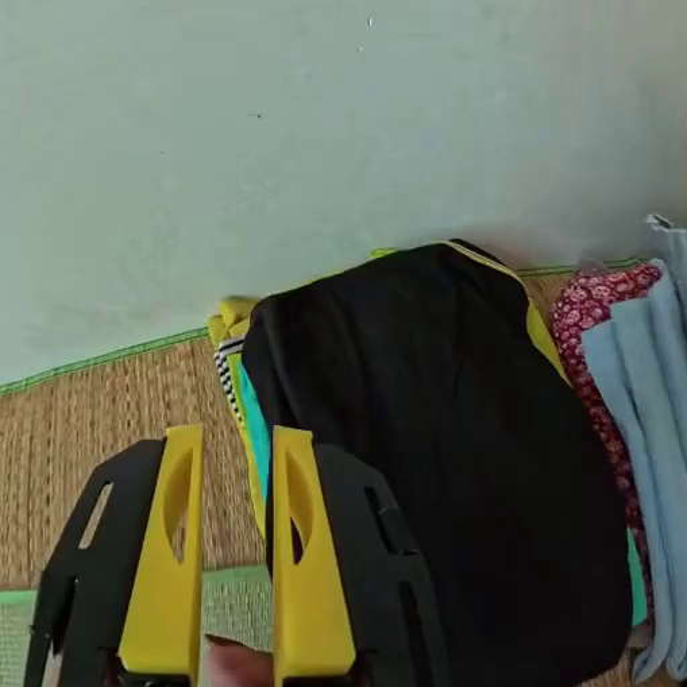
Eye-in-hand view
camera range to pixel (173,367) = 16.1 inches
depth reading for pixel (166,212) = 13.3 inches
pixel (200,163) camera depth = 12.4 inches
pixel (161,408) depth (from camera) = 14.8 inches
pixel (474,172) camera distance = 16.5 inches
